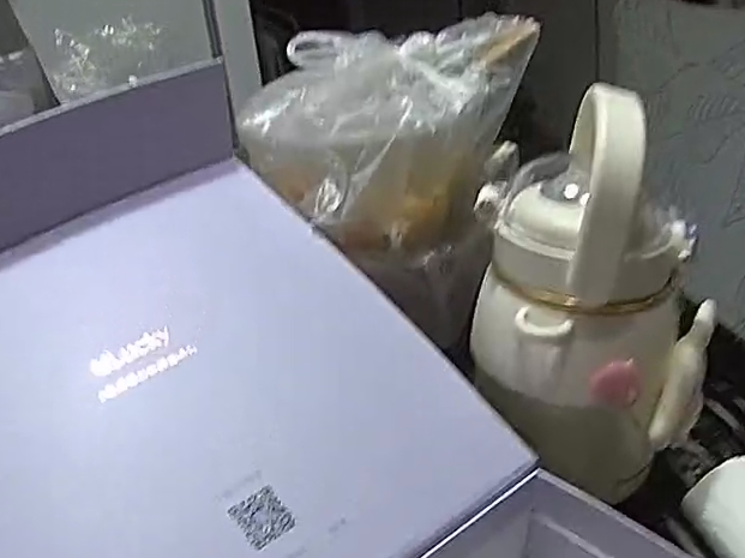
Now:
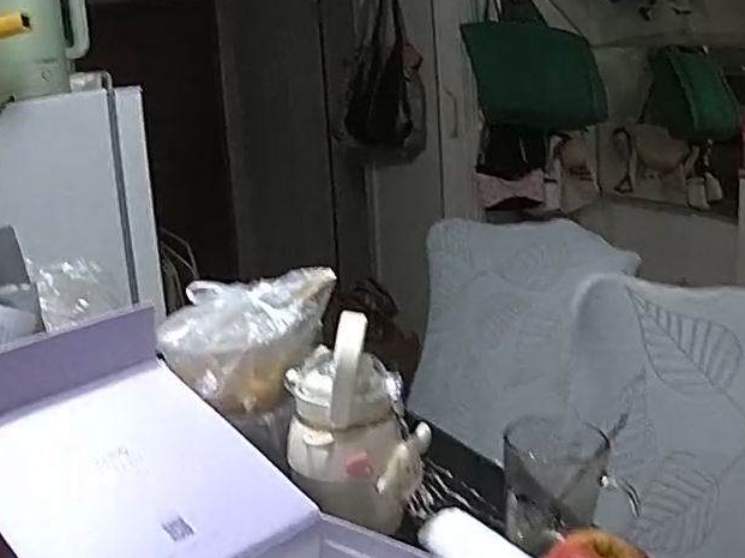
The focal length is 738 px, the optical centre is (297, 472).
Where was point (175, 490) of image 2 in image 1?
[264, 422]
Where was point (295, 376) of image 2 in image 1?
[496, 195]
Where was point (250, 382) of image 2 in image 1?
[399, 198]
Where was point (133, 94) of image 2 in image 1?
out of view
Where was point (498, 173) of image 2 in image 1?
out of view
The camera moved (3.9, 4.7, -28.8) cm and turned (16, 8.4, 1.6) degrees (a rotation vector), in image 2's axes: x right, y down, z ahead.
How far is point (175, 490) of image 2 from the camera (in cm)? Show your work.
In image 1: (264, 422)
Lens distortion: small
Without the rotation = (264, 422) rotated by (-16, -8.4, -1.6) degrees = (153, 634)
Disparity in y = 634 - 490 = 144 px
Pixels from centre = 634 - 472 = 162 px
Depth = (focal length × move down - pixels from centre × move ahead) / disparity = (738 × 4.7 - 162 × (-28.8)) / 144 = (3468.6 - (-4665.6)) / 144 = 8134.2 / 144 = 56.5 cm
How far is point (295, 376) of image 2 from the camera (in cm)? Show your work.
In image 1: (496, 195)
Lens distortion: too large to triangulate
Depth by eye ≈ 60.5 cm
